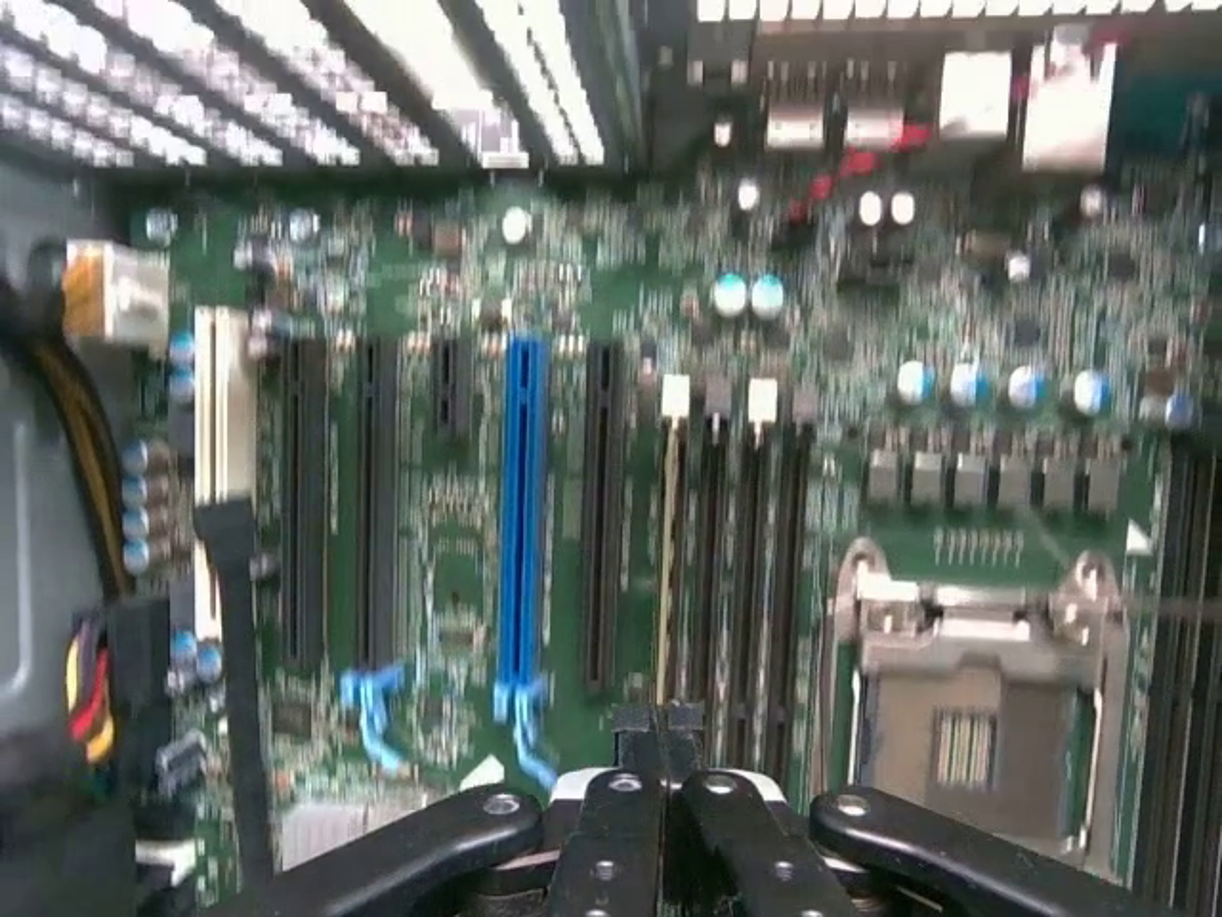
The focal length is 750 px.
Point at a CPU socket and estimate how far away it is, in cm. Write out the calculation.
Position in the image: (972, 719)
Opposite edges: (829, 697), (1124, 715)
Apparent size = sqrt((1124 - 829)**2 + (715 - 697)**2) = 296 px
True size ~ 7.4 cm
Distance from the camera = focal length * true size / apparent size = 750 * 7.4 / 296 = 18.8 cm
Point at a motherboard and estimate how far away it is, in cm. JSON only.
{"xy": [459, 574], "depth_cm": 20.5}
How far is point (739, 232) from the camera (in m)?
0.191
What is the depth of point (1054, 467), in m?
0.184
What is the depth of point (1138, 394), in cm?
18.4
